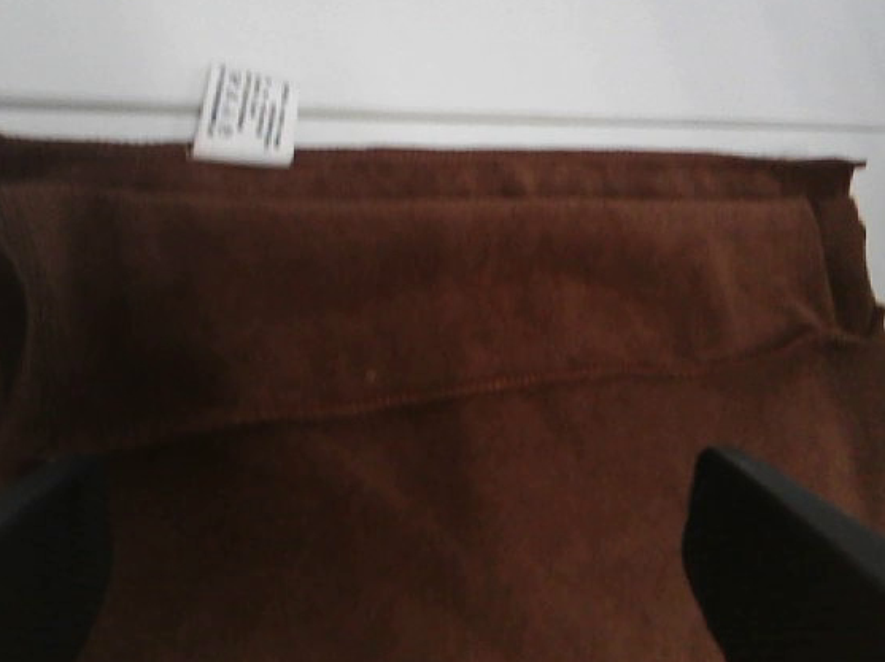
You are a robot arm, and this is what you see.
**Need to align with the tag: what's my horizontal and vertical correction? (in centimetres) A rough figure will do. Use signs: + is right and up.**
[-4, 4]

**Looking at this photo, what's the depth of the tag? (in centimetres) A rough figure will do.**
22

**How far in front of the tool tip does the towel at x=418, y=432 sit along the approach axis, ignoring sideways offset? (in centimetres) A rough figure will do.**
9

